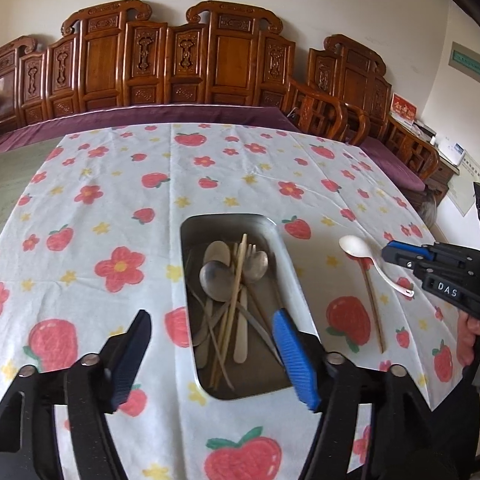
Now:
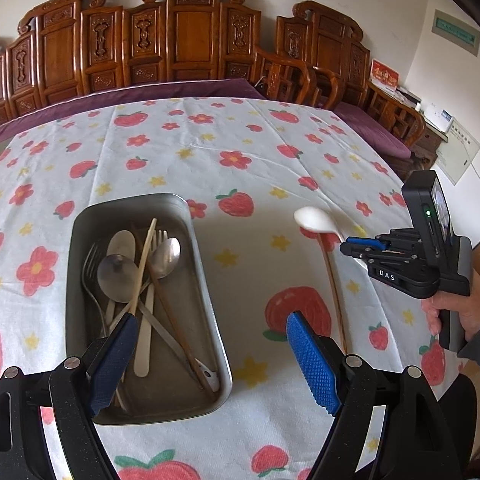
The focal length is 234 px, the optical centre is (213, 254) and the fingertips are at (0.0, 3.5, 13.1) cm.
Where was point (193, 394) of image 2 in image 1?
[279, 377]
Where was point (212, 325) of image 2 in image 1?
[305, 321]
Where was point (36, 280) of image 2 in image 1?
[121, 278]
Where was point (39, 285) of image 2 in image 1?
[125, 282]
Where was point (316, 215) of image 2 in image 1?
[356, 242]
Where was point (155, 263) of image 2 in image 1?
[249, 270]
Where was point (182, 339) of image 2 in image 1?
[272, 332]
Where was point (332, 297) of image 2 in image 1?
[370, 306]
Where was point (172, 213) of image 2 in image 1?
[256, 231]
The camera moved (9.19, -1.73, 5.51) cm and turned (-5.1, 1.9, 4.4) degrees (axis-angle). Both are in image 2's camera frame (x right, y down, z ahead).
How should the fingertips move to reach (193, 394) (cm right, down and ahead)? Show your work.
In image 1: (279, 377)
Lens distortion: too large to triangulate
Depth by eye ≈ 18.3 cm
Right of the camera ≈ -1.8 cm
Down from the camera ≈ 12.6 cm
From the fingertips = (right, down, depth) - fingertips = (-1.8, 12.6, 18.3) - (0.0, 3.5, 13.1) = (-1.8, 9.1, 5.2) cm
If I closed now, would that point be between the fingertips? no
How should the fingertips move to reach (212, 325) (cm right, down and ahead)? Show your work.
In image 1: (305, 321)
Lens distortion: too large to triangulate
Depth by eye ≈ 18.6 cm
Right of the camera ≈ 0.0 cm
Down from the camera ≈ 5.9 cm
From the fingertips = (right, down, depth) - fingertips = (0.0, 5.9, 18.6) - (0.0, 3.5, 13.1) = (0.0, 2.4, 5.5) cm
If I closed now, would that point be between the fingertips? no
